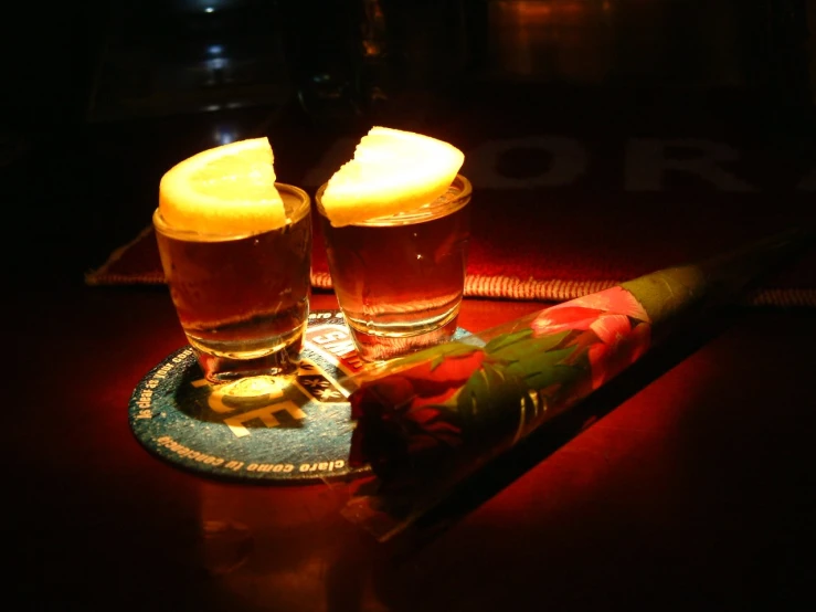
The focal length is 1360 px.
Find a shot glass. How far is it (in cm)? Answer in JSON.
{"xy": [242, 292], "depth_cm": 39.7}
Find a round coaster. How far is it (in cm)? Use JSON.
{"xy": [255, 413], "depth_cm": 40.3}
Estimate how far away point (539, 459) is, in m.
0.381
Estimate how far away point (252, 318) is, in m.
0.403
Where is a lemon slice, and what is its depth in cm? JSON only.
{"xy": [390, 176], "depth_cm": 40.1}
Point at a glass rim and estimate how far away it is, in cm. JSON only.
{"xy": [236, 235], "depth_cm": 39.0}
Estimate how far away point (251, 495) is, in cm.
37.1
